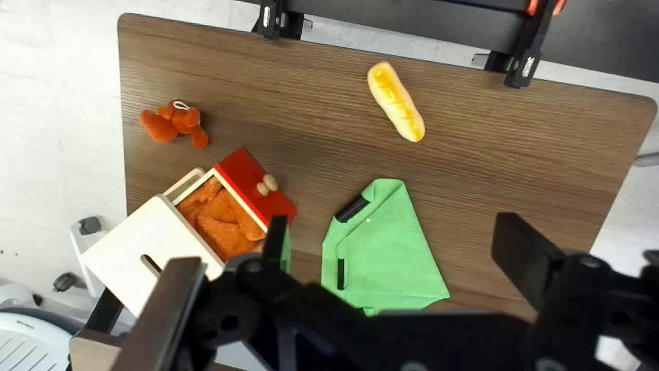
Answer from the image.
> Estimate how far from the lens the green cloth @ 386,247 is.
50.3 centimeters.
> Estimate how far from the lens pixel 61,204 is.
145.6 centimeters.
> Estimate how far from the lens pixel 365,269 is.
52.0 centimeters.
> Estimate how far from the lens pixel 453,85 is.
42.4 centimeters.
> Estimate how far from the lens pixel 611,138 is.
41.5 centimeters.
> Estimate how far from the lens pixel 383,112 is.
44.8 centimeters.
